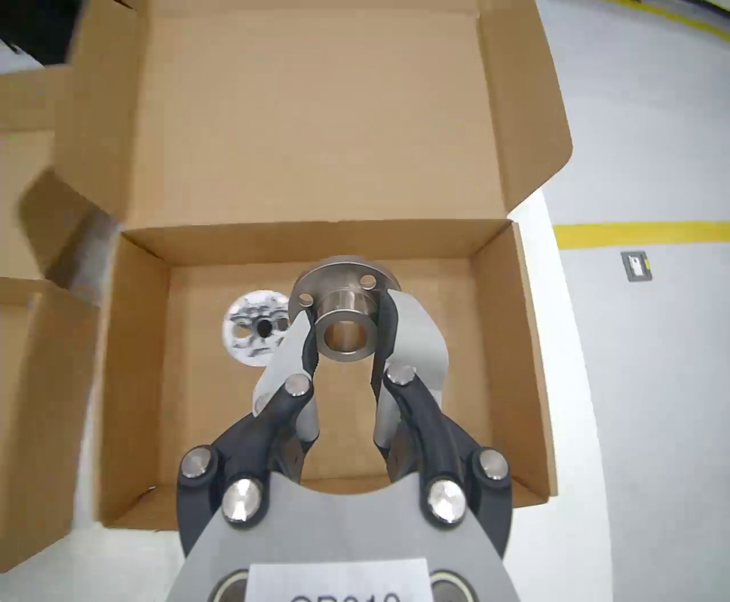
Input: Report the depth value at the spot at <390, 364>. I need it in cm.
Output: 8.7
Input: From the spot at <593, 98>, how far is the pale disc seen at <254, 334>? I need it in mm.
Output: 1695
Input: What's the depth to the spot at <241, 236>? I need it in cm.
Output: 23.1
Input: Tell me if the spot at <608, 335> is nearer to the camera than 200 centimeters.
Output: Yes
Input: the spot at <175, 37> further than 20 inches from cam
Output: No
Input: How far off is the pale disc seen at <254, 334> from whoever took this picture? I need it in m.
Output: 0.204
